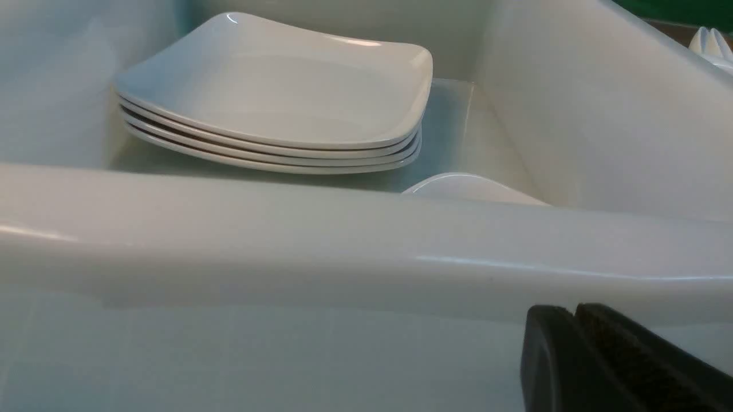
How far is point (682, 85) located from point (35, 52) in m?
0.377

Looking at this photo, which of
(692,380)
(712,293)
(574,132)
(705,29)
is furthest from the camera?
(705,29)

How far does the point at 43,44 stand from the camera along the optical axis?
1.066 feet

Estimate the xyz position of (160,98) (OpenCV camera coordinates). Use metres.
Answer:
(-0.160, -0.088, 0.400)

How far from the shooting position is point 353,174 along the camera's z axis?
16.13 inches

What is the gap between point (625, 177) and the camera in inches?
12.58

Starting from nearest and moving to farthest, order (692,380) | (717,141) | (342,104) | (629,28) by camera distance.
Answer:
1. (692,380)
2. (717,141)
3. (629,28)
4. (342,104)

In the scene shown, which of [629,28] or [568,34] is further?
[568,34]

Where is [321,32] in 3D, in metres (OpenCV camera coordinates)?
(-0.050, -0.189, 0.545)

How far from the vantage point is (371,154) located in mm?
370

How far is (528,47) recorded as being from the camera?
48.5cm

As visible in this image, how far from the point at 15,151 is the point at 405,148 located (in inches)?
9.78

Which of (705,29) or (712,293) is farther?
(705,29)

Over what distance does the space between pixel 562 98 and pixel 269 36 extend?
292 mm

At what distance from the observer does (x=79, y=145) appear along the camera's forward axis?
0.362 m

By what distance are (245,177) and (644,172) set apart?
271 millimetres

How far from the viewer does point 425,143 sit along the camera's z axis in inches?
18.75

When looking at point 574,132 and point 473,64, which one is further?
point 473,64

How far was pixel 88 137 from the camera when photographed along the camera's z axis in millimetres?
372

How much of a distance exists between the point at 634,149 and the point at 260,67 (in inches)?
12.72

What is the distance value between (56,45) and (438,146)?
304mm

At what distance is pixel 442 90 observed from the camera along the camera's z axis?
1.909ft

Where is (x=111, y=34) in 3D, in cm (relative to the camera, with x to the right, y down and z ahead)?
(-20.0, -13.8, 40.3)
